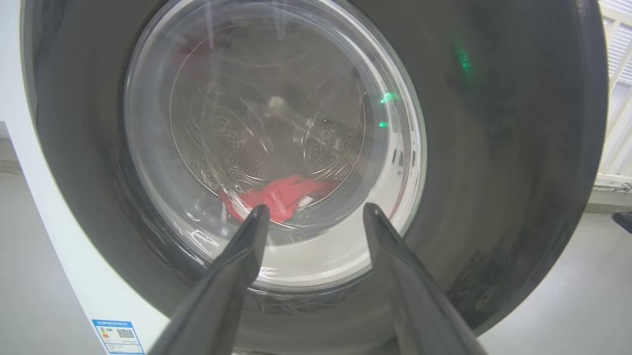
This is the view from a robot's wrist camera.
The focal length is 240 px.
[request] How far into the scene is pixel (100, 63), counting from the camera? (in inches) Number only.
[reply] 8.9
[request] what depth is pixel (216, 21) at
(in inches) Number only.
[reply] 9.8
[request] Distance of pixel (103, 27) from the lens? (in inches) Number only.
[reply] 8.2
[request] distance pixel (143, 129) and pixel (103, 27)
(in inches) Number only.
[reply] 4.5
[request] Need the farther of pixel (135, 314) and pixel (143, 129) from the camera.
[reply] pixel (135, 314)
[request] Determine whether pixel (185, 29) is located at a distance greater than 20 inches from the camera. Answer yes or no.
[reply] no
